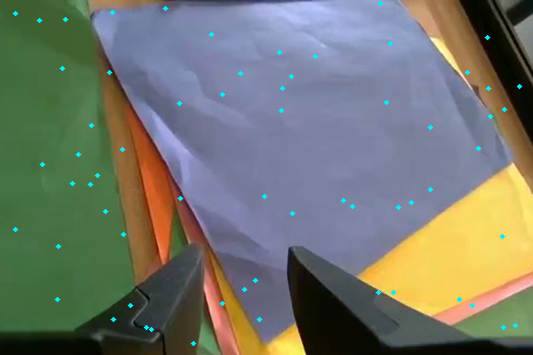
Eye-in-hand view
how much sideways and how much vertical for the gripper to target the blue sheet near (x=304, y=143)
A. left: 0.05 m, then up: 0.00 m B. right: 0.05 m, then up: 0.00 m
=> B
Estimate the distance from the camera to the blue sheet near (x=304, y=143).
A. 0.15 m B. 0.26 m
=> B
